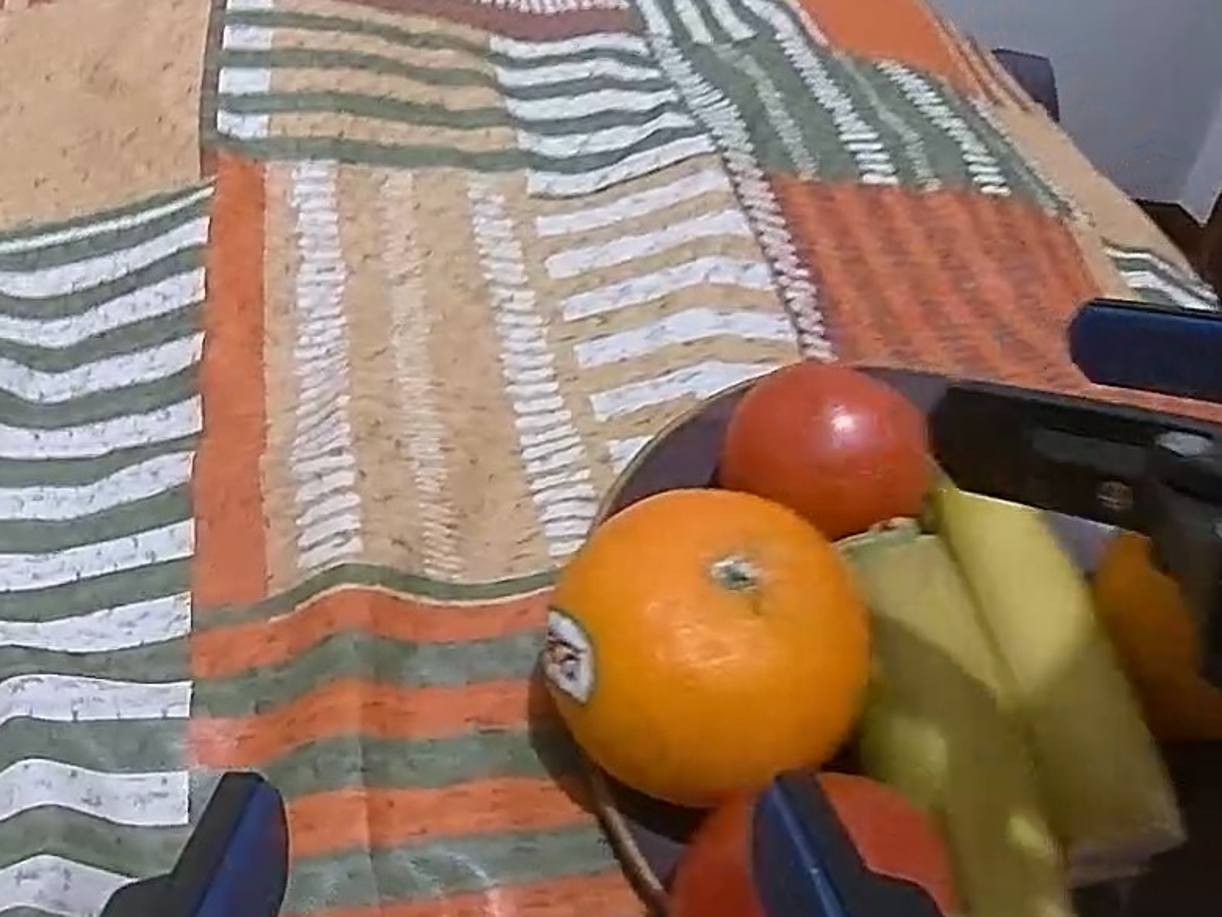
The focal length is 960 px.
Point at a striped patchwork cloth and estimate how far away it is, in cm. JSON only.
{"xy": [169, 387], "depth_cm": 26.6}
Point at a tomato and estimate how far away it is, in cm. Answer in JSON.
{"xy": [830, 445], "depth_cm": 20.8}
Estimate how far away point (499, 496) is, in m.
0.252
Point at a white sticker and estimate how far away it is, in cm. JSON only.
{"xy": [568, 648], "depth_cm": 17.2}
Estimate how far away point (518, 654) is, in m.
0.215
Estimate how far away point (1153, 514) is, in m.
0.109
